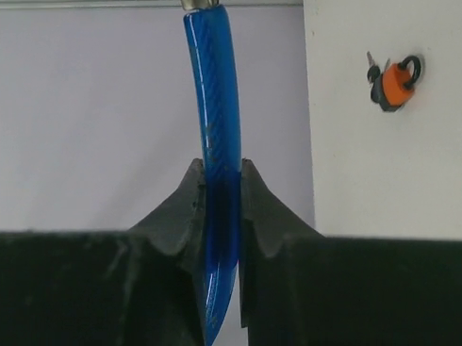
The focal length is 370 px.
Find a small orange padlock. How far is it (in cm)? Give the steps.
Pixel: (393, 88)
Edge pixels: (394, 63), (394, 110)
Span in pixels = 110 - 63 = 47 px
Actual span ≈ 5.4 cm
Distance = focal length * actual span / span in pixels = 370 * 5.4 / 47 = 42.5 cm
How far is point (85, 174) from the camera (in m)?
0.883
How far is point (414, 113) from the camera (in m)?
0.403
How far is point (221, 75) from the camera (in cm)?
10.1
